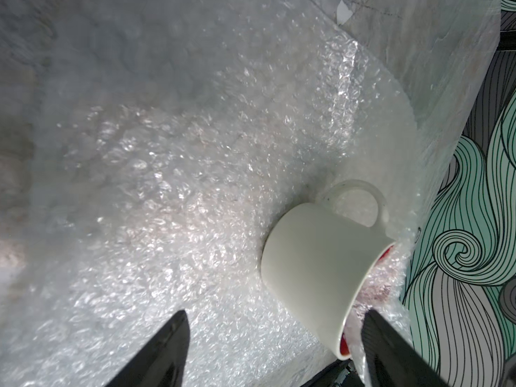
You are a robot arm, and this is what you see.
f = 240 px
To head to the mug at (319, 260), should the small white scrap at (342, 10) move down or up in the image? down
Is the gripper located left or right of the small white scrap at (342, 10) in the camera view? left
gripper goes 9 centimeters forward, fingertips past the small white scrap at (342, 10)? no
Should the robot shift its gripper right or left to close the space between the gripper and the mug at (319, 260)? right
